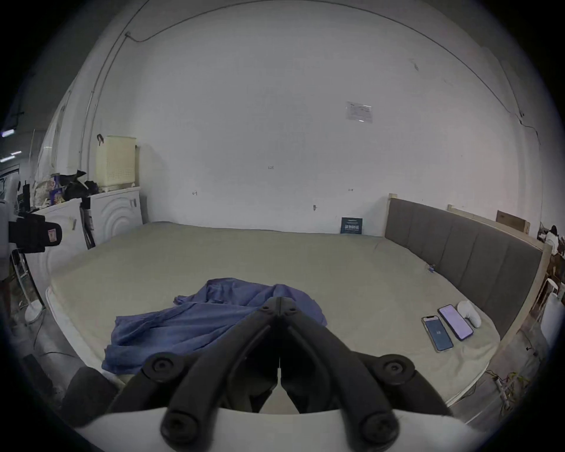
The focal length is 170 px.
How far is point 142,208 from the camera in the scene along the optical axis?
52.15 inches

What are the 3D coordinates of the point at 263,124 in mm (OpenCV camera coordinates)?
(-143, -756, 1088)

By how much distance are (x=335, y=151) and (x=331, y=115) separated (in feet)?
0.969

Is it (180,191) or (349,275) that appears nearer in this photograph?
(349,275)

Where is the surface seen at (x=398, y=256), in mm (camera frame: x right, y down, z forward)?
(619, 159, 749)

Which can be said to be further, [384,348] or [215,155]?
[215,155]

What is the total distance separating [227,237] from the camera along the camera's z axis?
1.036 m

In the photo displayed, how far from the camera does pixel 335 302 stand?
1.570 feet

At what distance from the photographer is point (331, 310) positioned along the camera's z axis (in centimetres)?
44.5

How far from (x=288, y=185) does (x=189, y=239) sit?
2.541ft

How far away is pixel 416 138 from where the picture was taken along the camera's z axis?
0.993m

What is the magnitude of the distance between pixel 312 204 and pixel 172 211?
4.021ft

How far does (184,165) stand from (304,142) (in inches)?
38.74

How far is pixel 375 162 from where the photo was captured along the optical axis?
1.097 metres

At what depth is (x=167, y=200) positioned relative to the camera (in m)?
1.280

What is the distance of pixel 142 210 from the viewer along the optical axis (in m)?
1.330

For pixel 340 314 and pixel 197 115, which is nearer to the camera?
pixel 340 314

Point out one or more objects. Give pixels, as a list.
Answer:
- shirt (196, 321)
- grey headboard (458, 248)
